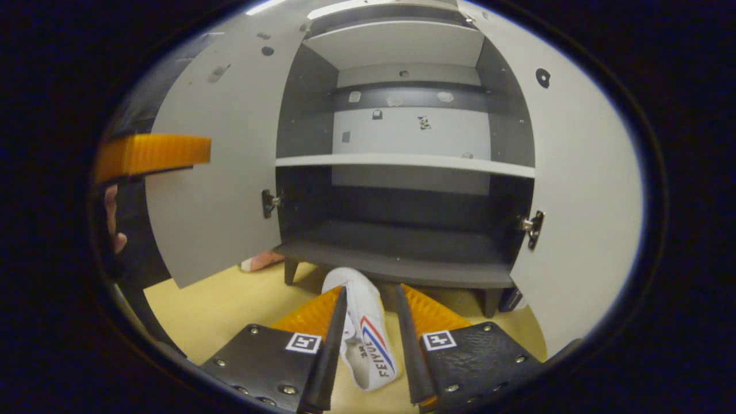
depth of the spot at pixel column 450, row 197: 46 cm
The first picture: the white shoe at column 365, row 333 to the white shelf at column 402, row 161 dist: 26 cm
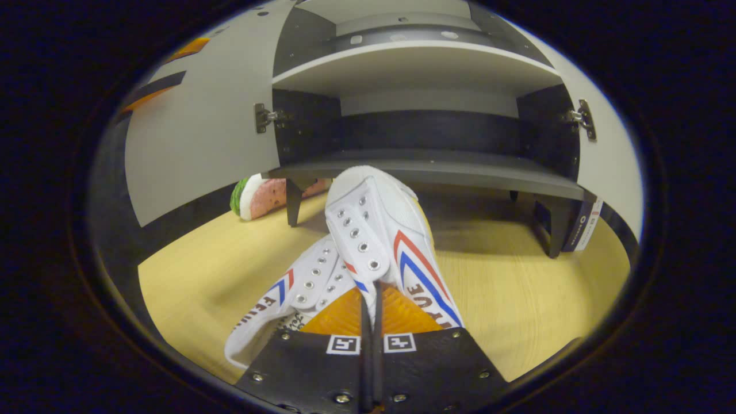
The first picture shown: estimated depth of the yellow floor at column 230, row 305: 27 cm
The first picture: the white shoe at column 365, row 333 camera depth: 17 cm
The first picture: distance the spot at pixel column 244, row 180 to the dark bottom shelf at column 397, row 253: 31 cm
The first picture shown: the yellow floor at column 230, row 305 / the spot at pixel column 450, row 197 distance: 63 cm
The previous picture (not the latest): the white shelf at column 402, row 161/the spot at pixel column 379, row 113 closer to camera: the white shelf at column 402, row 161
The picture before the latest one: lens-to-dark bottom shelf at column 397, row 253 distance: 33 cm
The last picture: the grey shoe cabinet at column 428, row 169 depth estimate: 17 cm
